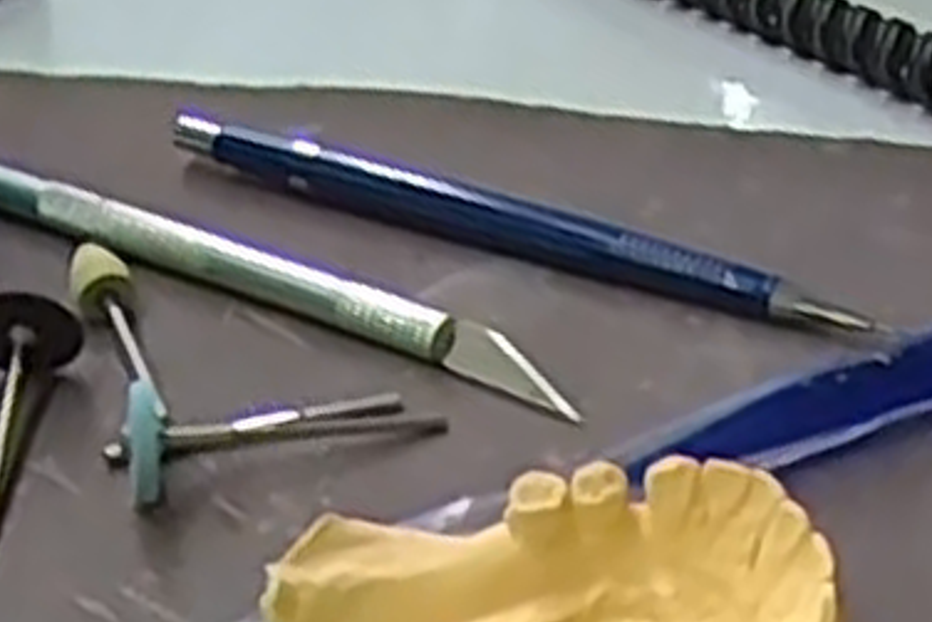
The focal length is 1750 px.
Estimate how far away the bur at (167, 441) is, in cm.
25.8
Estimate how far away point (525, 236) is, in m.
0.298
